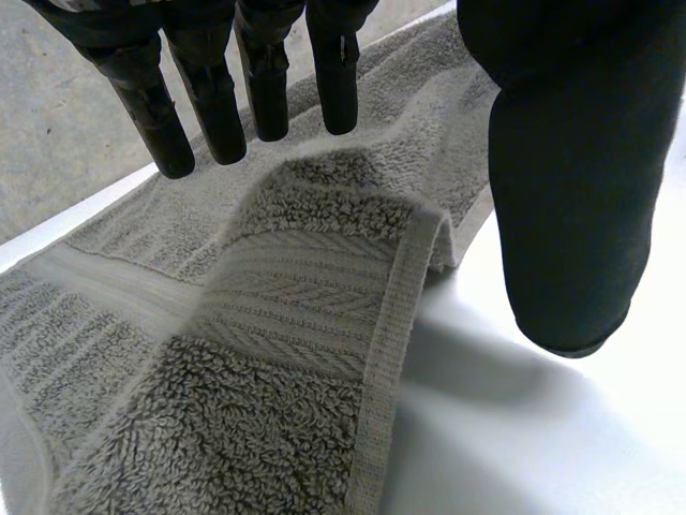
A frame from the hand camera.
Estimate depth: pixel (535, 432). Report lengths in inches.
7.9 in
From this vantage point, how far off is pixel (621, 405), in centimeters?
20.0 cm
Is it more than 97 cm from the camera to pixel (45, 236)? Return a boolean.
false
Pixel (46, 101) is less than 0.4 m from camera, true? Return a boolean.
false
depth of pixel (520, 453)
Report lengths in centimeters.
19.4 cm
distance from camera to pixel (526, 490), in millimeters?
182 mm
